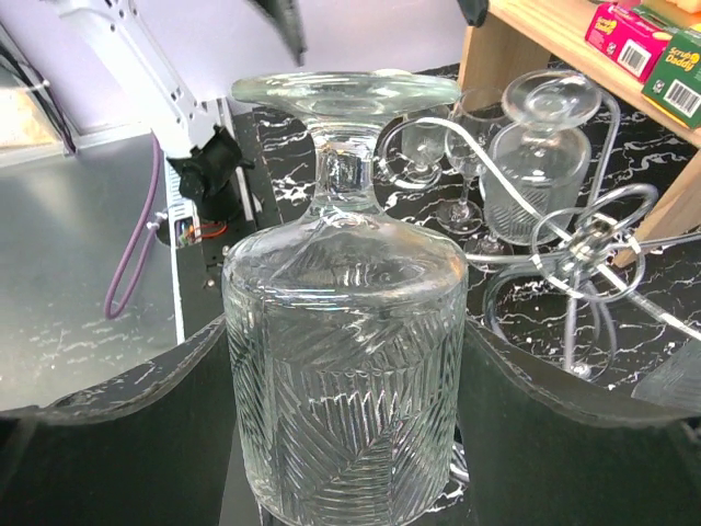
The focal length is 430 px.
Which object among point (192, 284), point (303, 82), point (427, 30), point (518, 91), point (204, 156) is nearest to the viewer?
point (303, 82)

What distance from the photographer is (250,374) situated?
0.107 metres

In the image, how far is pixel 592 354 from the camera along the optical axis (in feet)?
1.715

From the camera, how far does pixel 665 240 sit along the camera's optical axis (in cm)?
59.2

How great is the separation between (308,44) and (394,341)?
844 millimetres

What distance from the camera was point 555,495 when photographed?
0.240 feet

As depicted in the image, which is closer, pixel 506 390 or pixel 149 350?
pixel 506 390

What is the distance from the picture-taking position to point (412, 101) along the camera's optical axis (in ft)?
0.317

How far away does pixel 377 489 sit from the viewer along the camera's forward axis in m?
0.110

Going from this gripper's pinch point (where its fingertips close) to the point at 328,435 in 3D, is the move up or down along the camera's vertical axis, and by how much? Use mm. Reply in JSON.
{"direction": "down", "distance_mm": 21}

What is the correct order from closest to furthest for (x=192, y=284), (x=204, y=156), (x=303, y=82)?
(x=303, y=82)
(x=204, y=156)
(x=192, y=284)

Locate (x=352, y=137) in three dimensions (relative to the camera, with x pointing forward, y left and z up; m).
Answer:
(0.104, 0.001, 0.031)

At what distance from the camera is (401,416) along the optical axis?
0.106m

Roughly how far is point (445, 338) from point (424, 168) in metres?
0.616

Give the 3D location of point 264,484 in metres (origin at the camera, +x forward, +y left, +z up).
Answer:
(0.118, 0.025, -0.060)

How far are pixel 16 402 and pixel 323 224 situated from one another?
600mm

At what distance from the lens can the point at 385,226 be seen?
112 millimetres

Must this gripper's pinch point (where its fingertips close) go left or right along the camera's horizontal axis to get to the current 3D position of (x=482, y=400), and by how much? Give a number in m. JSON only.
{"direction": "right", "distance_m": 0.035}

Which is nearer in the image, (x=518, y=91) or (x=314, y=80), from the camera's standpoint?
(x=314, y=80)

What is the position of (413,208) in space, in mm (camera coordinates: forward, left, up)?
(669, -91, 92)

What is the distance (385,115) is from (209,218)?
1.942ft

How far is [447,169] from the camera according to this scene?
703mm

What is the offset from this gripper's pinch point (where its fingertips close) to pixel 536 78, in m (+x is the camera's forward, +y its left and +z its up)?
(0.129, -0.120, 0.143)

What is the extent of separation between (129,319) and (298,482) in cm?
54.9

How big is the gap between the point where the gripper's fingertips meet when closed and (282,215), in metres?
0.545

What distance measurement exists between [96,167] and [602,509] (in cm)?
88.1
